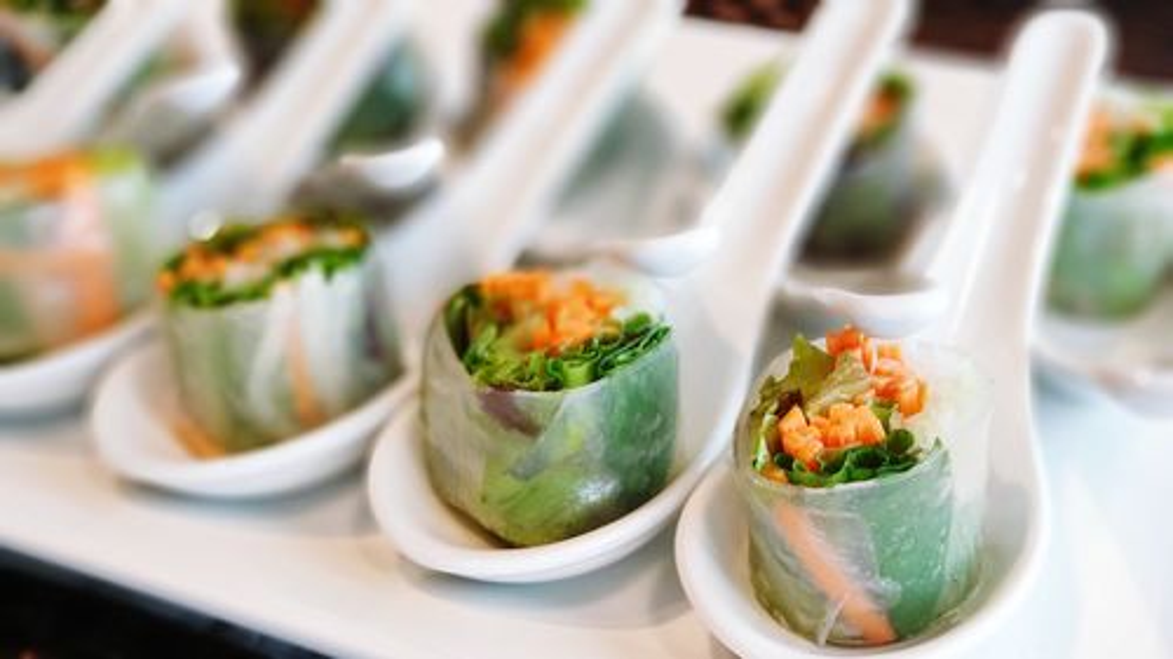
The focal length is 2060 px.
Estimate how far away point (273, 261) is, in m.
0.32
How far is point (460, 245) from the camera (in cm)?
36.1
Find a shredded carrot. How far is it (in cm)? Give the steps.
Pixel: (831, 575)
Edges: (777, 505), (885, 641)
Apparent size = sqrt((885 - 777)^2 + (641 - 505)^2) = 174 px
True size ≈ 2.2 cm
Distance = focal length * true size / apparent size = 2060 * 2.2 / 174 = 26.0 cm
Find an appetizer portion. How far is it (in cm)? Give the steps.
Pixel: (864, 486)
Edges: (855, 643), (871, 338)
Apparent size = sqrt((871 - 855)^2 + (643 - 338)^2) = 305 px
True size ≈ 3.9 cm
Distance = focal length * true size / apparent size = 2060 * 3.9 / 305 = 26.3 cm
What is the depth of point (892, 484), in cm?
25.9
